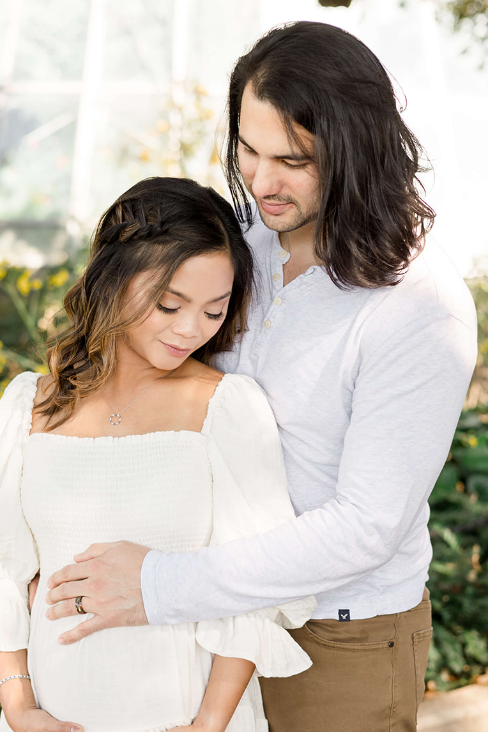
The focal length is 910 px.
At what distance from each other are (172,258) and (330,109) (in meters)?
0.39

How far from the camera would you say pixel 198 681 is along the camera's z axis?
1692 millimetres

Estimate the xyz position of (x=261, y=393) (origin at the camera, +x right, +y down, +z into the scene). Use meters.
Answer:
(0.03, 0.05, 1.76)

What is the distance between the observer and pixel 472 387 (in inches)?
226

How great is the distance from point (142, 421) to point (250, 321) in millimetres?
313

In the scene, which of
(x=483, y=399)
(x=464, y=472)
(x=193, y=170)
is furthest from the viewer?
(x=193, y=170)

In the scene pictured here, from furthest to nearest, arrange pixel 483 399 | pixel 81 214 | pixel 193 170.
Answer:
pixel 81 214, pixel 193 170, pixel 483 399

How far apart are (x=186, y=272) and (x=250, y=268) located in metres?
0.19

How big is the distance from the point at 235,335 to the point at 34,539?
1.92 ft

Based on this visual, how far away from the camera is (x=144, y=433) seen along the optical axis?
1.76 m

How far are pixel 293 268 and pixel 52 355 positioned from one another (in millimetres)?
539

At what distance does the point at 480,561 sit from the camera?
440 cm

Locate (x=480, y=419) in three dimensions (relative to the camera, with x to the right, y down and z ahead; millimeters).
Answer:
(1331, 301, 5150)

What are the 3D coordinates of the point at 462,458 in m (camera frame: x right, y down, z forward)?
(1.11, 0.47, 4.63)

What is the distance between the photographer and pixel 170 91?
9259 millimetres

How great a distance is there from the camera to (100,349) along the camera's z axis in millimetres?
1836

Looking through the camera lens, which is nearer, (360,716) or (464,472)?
(360,716)

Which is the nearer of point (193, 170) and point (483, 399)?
point (483, 399)

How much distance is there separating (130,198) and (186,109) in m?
6.02

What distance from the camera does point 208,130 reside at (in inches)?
298

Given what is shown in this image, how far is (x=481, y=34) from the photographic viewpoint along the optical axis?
9248mm

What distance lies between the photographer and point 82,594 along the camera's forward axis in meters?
1.62

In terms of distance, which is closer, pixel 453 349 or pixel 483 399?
pixel 453 349
